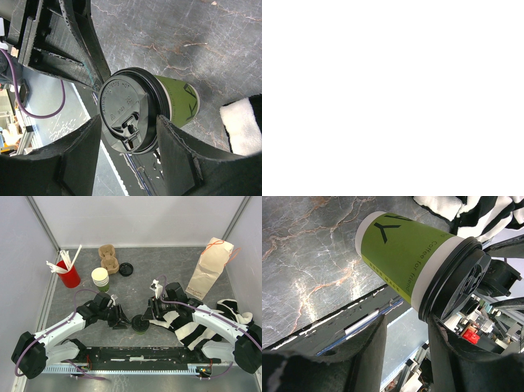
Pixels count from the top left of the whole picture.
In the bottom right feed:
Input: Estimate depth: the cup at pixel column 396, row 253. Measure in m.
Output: approximately 0.153 m
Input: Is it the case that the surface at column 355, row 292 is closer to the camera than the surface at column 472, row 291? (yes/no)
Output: no
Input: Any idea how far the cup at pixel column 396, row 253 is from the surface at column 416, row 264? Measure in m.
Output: approximately 0.024 m
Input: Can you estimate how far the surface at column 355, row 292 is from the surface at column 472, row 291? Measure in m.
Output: approximately 0.152 m
